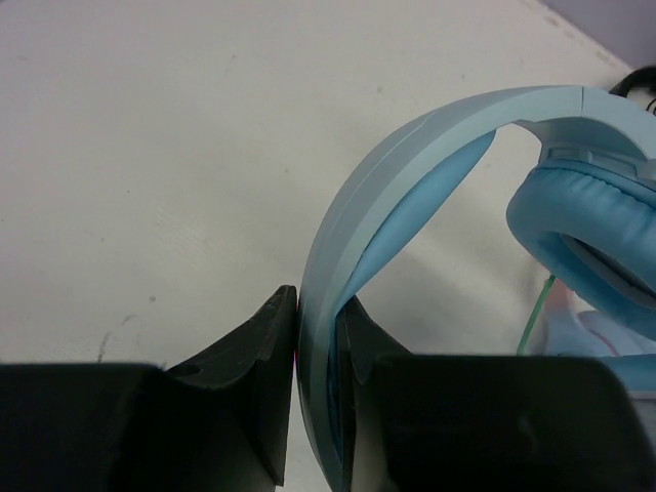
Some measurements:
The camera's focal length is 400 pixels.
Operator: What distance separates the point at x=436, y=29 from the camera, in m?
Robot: Roughly 0.424 m
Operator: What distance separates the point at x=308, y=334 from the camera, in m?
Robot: Roughly 0.117 m
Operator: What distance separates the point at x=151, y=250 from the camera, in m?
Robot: Roughly 0.310 m
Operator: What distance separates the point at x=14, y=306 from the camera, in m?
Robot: Roughly 0.282 m
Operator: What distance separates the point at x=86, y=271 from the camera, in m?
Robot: Roughly 0.297 m
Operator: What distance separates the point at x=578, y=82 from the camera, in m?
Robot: Roughly 0.447 m
